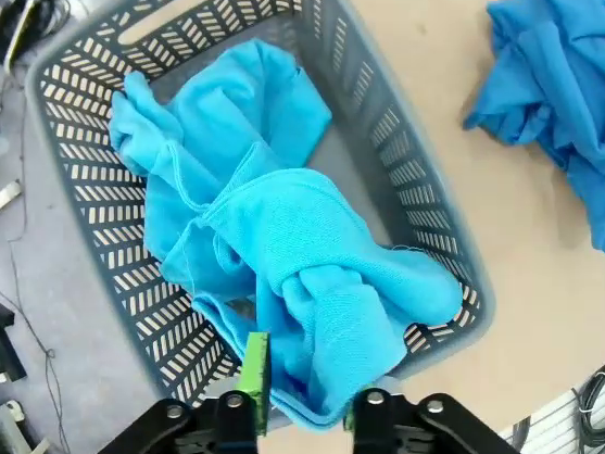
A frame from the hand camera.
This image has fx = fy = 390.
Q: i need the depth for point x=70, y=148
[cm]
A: 24.7 centimeters
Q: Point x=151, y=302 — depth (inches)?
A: 10.7 inches
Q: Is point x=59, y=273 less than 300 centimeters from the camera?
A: Yes
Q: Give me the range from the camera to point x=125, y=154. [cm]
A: 25.8 centimeters
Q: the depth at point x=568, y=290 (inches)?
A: 13.0 inches
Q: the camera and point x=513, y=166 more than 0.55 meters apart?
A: No
